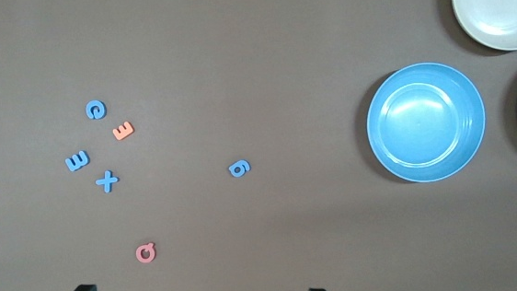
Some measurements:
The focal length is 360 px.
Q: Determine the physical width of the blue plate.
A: Approximately 0.197 m
